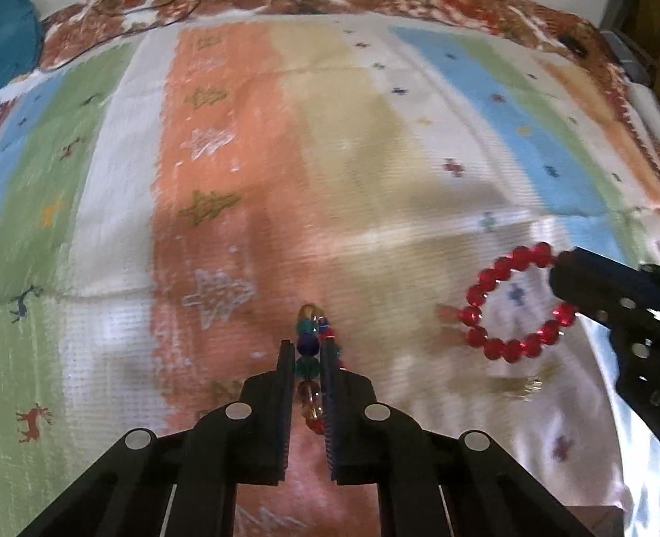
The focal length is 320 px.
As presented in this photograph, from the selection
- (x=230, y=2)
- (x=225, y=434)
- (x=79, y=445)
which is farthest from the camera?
(x=230, y=2)

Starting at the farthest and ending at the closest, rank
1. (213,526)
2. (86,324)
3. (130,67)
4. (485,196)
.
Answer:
(130,67) > (485,196) > (86,324) > (213,526)

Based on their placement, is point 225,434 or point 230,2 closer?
point 225,434

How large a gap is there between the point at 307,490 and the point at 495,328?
0.478 feet

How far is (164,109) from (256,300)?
8.24 inches

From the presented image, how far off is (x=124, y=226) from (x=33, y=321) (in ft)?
0.310

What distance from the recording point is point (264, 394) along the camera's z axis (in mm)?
84

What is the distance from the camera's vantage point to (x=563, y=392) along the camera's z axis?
6.54 inches

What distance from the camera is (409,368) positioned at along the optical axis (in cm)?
17.1

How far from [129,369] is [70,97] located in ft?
1.157

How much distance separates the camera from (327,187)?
0.220 metres

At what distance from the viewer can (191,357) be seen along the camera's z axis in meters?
0.159

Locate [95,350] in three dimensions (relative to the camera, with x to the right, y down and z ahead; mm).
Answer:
(-135, 48, 147)

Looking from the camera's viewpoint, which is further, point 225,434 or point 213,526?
point 225,434

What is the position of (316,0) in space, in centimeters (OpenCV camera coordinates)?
(-1.2, -47.0, 42.4)

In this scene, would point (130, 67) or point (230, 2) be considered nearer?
point (130, 67)

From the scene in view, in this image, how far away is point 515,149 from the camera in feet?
0.900

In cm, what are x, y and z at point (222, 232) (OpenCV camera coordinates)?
(-6.7, -2.3, 19.5)

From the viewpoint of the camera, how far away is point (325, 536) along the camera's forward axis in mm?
122

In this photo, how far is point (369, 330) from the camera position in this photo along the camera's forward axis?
0.587 feet

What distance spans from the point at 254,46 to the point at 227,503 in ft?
1.368

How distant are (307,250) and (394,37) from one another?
0.389 m

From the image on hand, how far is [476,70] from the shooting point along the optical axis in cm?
36.2
